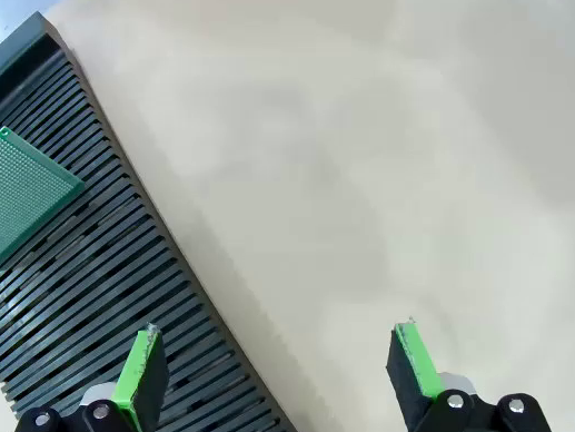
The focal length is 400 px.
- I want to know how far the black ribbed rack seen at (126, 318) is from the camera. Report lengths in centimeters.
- Approx. 23 centimeters.
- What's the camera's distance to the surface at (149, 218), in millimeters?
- Approx. 243 millimeters.
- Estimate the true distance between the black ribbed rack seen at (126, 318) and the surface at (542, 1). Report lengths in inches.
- Approx. 16 inches.
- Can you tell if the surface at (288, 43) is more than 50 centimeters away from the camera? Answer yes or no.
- No.
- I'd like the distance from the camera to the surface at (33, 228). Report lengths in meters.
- Approx. 0.24 meters.
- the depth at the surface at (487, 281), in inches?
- Approx. 9 inches.
